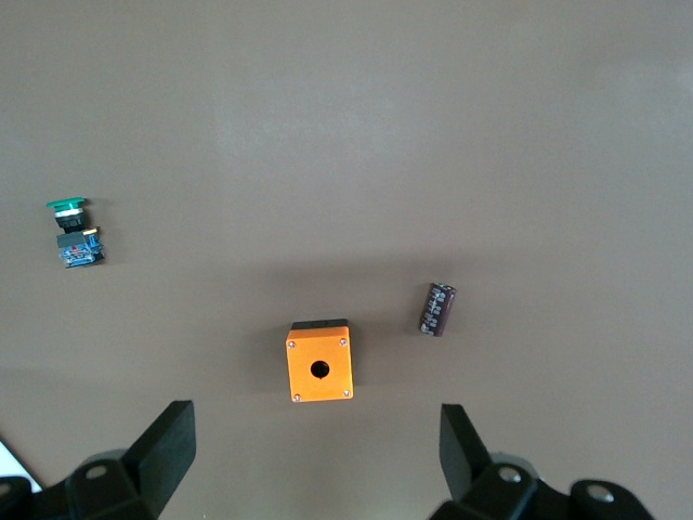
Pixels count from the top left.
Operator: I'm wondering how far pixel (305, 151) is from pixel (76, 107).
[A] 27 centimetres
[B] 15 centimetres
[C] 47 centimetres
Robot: A
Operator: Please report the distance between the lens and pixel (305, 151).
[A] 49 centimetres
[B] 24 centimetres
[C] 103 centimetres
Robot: A
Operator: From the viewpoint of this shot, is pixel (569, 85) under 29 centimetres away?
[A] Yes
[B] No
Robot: B
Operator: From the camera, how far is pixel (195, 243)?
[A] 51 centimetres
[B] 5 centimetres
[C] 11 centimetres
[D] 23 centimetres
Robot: A
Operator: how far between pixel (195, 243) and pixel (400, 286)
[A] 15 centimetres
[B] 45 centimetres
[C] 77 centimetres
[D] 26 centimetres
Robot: D
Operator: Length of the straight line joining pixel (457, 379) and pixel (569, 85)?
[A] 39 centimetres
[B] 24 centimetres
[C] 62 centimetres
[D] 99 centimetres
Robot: A
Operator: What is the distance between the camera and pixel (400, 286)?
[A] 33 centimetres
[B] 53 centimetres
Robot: B
